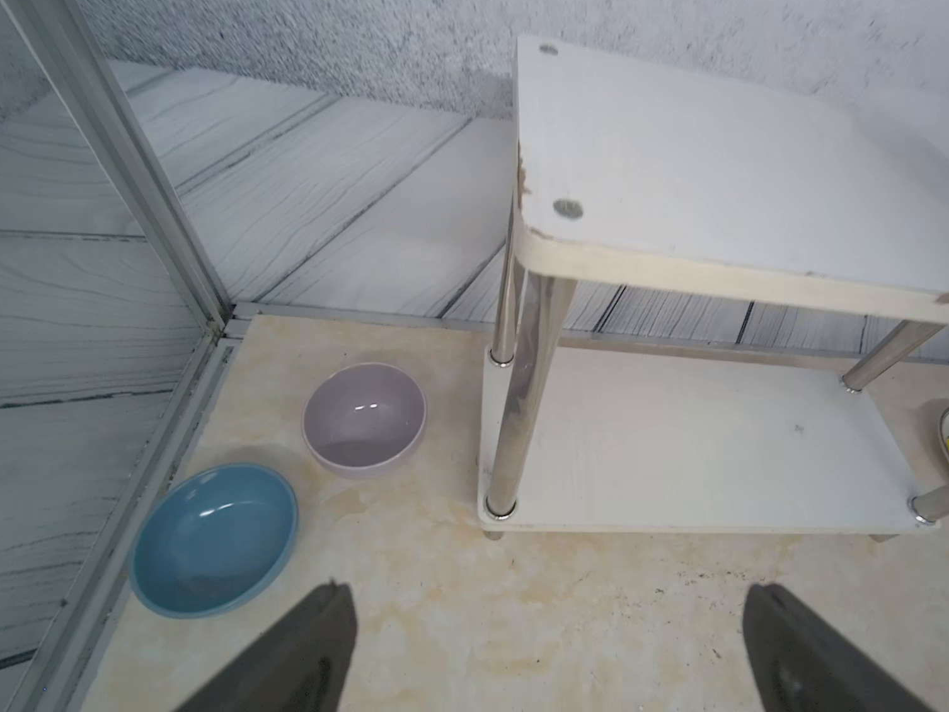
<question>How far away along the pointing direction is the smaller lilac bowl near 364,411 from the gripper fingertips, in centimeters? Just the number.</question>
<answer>31.4</answer>
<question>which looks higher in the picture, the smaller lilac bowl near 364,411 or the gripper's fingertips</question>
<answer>the smaller lilac bowl near 364,411</answer>
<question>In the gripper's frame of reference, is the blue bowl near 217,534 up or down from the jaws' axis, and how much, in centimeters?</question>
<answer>down: 21.1</answer>
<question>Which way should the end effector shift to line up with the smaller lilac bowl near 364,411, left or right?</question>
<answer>left</answer>
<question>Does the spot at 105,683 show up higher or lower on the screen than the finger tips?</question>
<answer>lower</answer>
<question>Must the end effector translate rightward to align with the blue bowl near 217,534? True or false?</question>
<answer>false</answer>
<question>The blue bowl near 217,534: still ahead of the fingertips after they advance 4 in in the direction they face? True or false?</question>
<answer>true</answer>
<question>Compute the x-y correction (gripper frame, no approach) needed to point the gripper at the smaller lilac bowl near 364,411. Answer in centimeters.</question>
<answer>left: 18.3; down: 16.3</answer>
